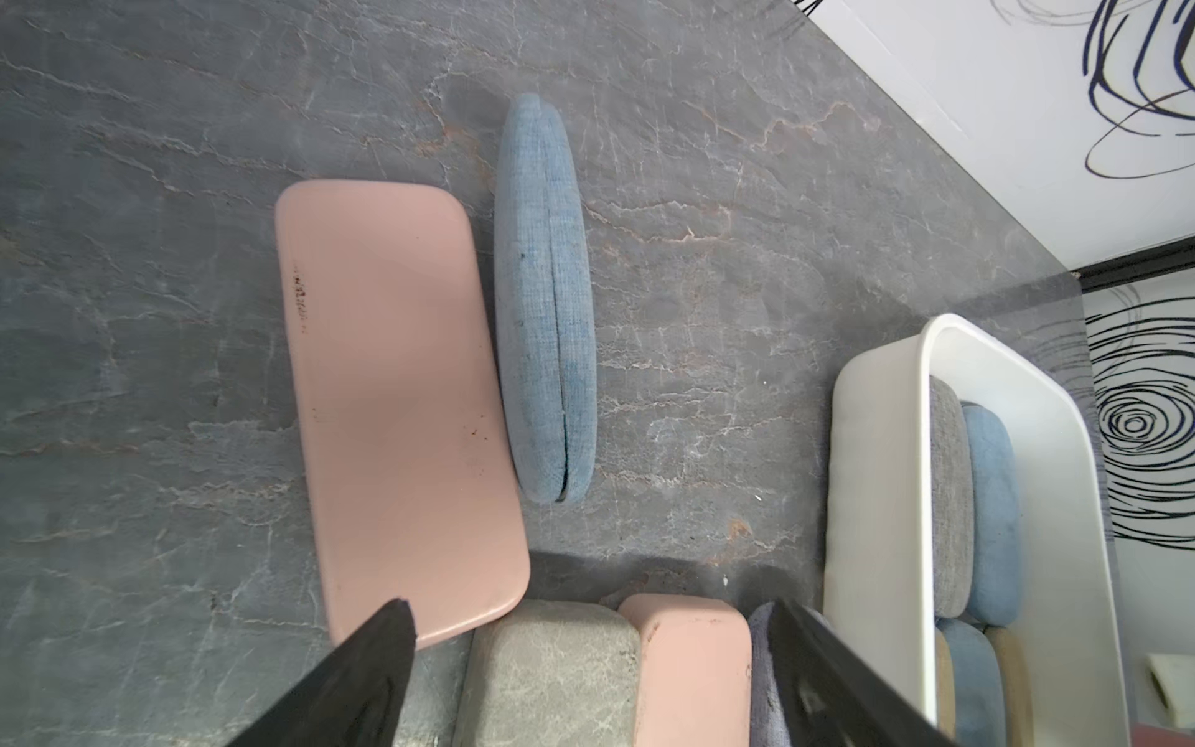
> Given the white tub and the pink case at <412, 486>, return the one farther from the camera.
Between the white tub and the pink case at <412, 486>, the more distant from the lens is the white tub.
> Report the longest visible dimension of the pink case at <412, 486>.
From one end to the other, the pink case at <412, 486> is roughly 16.1 centimeters.
